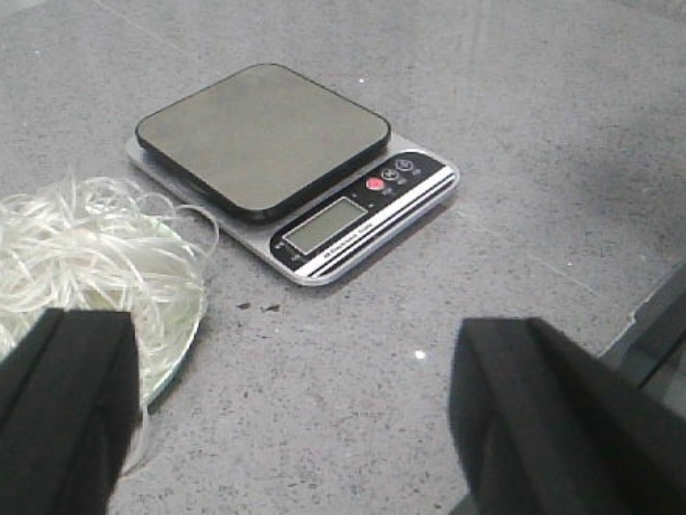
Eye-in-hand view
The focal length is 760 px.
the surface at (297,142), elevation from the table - 1.4 inches
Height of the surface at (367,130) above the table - 1.4 inches
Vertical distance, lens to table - 13.1 inches
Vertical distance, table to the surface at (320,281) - 0.7 inches
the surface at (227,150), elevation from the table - 1.4 inches
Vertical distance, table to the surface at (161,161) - 1.3 inches
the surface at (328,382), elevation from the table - 0.0 inches
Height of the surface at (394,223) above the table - 0.8 inches
